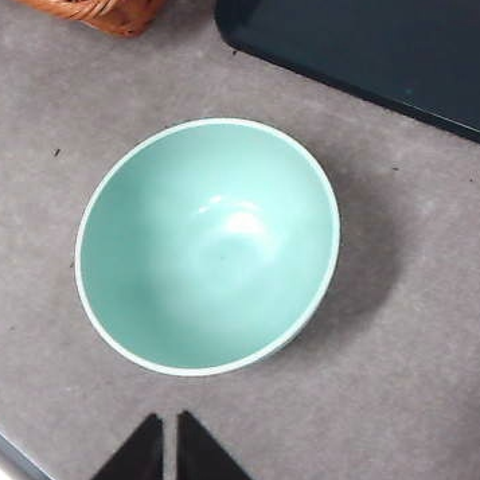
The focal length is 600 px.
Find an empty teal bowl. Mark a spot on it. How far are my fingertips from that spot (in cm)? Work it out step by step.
Where the fingertips would meet: at (171, 432), depth ≈ 12.3 cm
Empty teal bowl: at (207, 245), depth ≈ 32.0 cm
Ahead = object depth − fingertip depth = 32.0 − 12.3 = 19.7 cm
Right of the fingertips ≈ 2.1 cm
Down from the fingertips ≈ -5.2 cm
Distance = √(ahead² + right² + down²) = √(19.7² + 2.1² + (-5.2)²) = 20.5 cm
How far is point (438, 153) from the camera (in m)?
0.298
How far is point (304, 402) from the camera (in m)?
0.286
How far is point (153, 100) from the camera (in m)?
0.365
